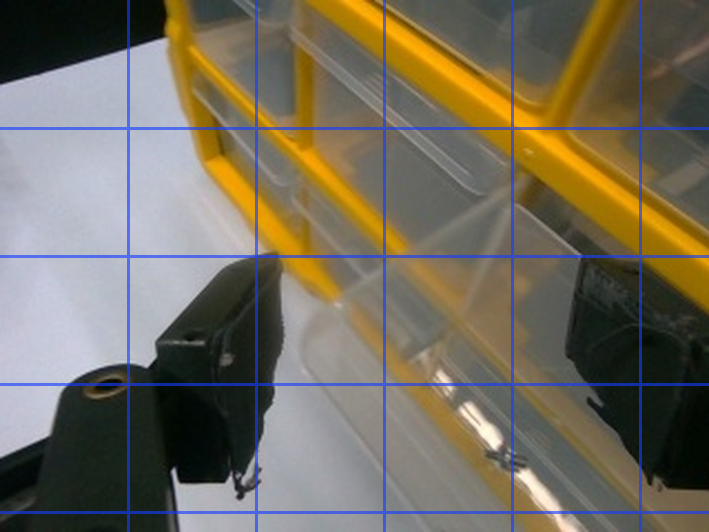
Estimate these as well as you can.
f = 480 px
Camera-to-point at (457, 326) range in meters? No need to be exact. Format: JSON {"estimate_m": 0.21}
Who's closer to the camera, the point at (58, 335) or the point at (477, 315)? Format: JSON {"estimate": "point at (477, 315)"}
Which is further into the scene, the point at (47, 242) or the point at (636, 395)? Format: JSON {"estimate": "point at (47, 242)"}
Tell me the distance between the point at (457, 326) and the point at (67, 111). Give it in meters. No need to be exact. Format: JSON {"estimate_m": 0.42}
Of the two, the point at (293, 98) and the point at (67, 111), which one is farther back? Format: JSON {"estimate": "point at (67, 111)"}
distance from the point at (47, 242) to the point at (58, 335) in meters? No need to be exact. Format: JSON {"estimate_m": 0.08}
